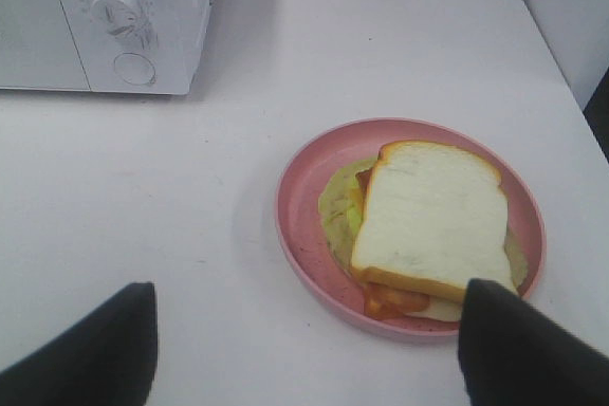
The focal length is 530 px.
The sandwich is approximately 134 mm in width.
To fit around the round button near (134,69), the fingers should spread 36 mm.
